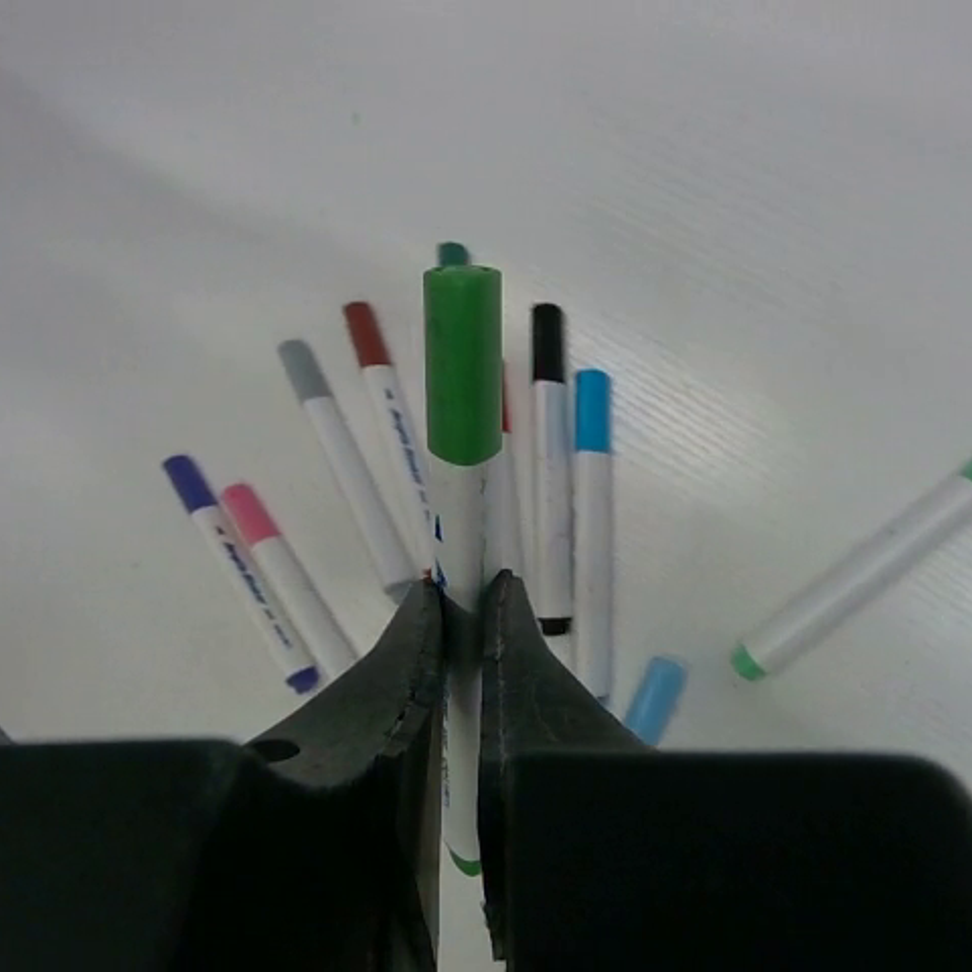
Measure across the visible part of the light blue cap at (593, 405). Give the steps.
Physical size ≈ 2.9 cm
Edges: (593, 369), (593, 450)
Apparent size = 450 - 369 = 81 px
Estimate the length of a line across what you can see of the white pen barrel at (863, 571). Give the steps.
Physical size ≈ 1.5 cm
Edges: (848, 553), (880, 592)
Apparent size = sqrt((880 - 848)^2 + (592 - 553)^2) = 50 px
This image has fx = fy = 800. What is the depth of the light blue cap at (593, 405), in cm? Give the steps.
Distance = focal length * physical size / apparent size = 800 * 2.9 / 81 = 28.6 cm
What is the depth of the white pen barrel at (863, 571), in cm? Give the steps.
Distance = focal length * physical size / apparent size = 800 * 1.5 / 50 = 24.0 cm
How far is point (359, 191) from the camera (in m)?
0.339
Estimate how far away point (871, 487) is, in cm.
25.7
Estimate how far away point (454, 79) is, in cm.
32.7
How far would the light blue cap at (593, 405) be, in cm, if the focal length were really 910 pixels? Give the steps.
Distance = focal length * physical size / apparent size = 910 * 2.9 / 81 = 32.6 cm
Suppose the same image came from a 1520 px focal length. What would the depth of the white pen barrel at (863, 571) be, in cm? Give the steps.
Distance = focal length * physical size / apparent size = 1520 * 1.5 / 50 = 45.6 cm
